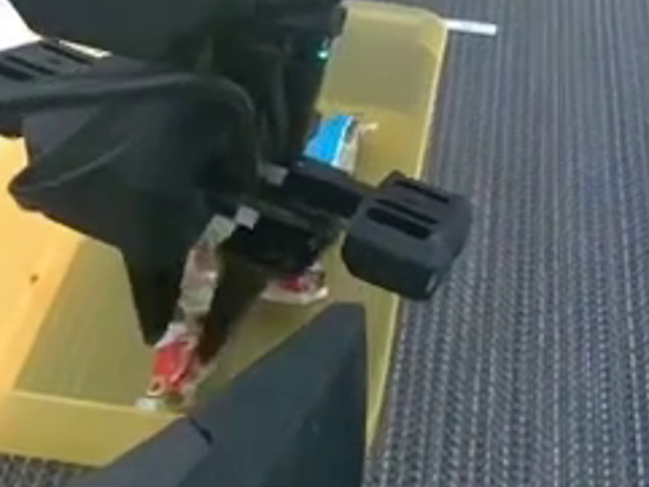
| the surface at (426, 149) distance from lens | 18.9 inches |
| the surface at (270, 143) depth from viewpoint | 10.6 inches |
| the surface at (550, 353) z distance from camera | 15.5 inches |
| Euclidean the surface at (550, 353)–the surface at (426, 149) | 5.6 inches |
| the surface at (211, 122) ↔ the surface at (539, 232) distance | 9.4 inches |
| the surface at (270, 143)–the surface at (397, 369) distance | 6.2 inches |
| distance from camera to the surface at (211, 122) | 9.8 inches |
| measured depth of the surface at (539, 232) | 17.3 inches |
